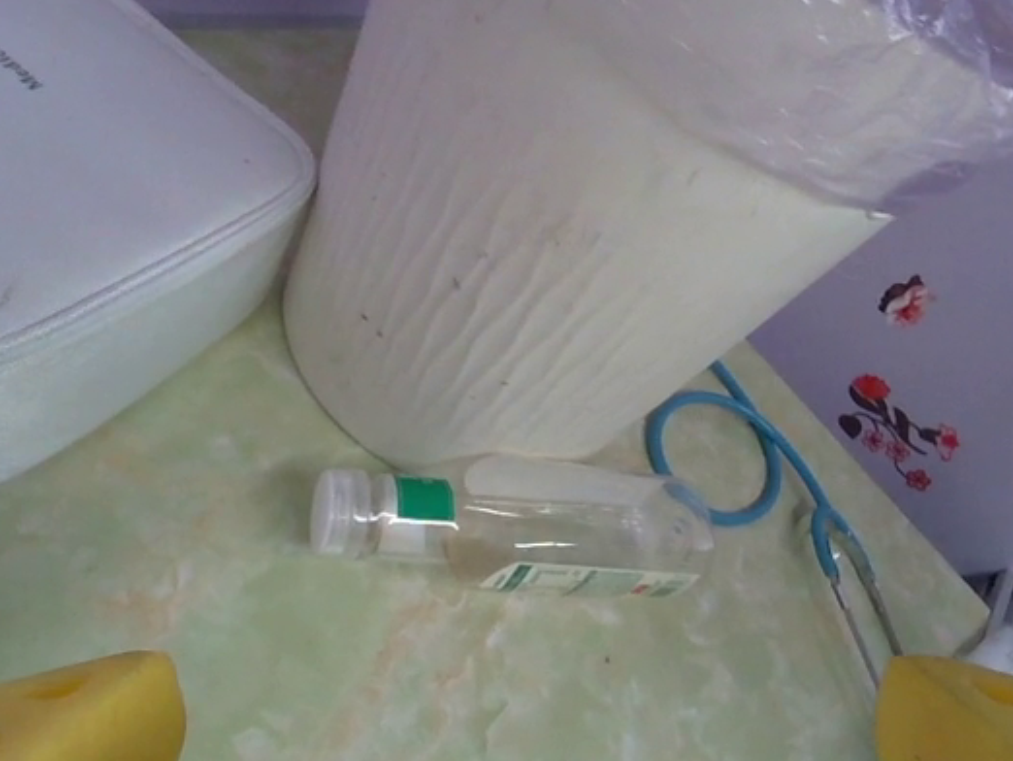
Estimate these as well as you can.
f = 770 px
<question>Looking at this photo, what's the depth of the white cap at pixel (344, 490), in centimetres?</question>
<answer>About 33.9 cm</answer>
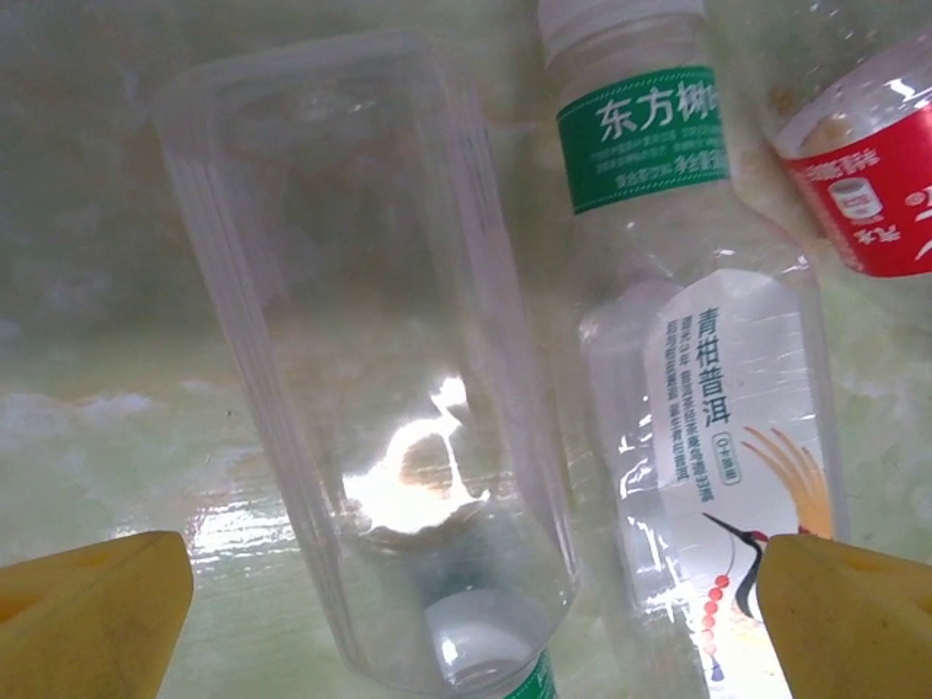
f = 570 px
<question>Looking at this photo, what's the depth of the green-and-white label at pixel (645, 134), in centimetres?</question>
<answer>About 13.4 cm</answer>
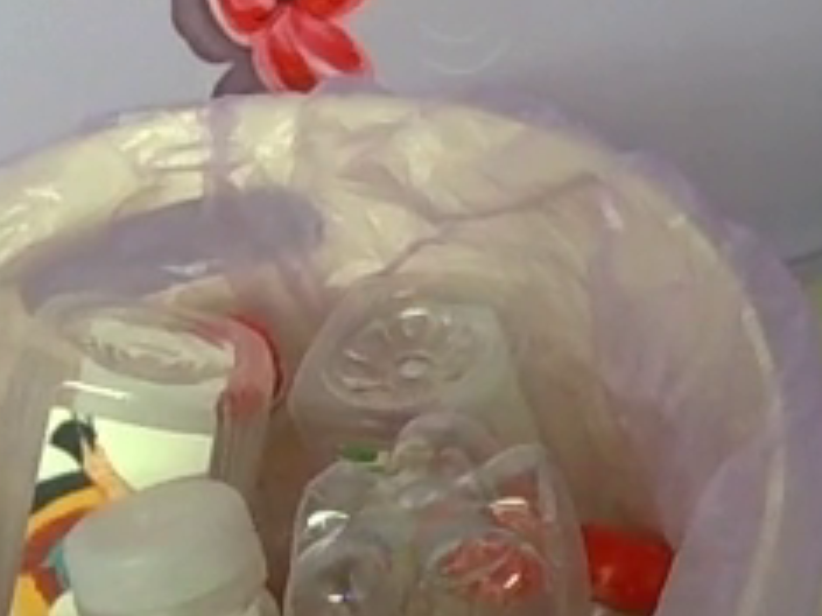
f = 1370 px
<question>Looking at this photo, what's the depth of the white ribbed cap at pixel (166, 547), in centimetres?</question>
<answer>About 28.1 cm</answer>
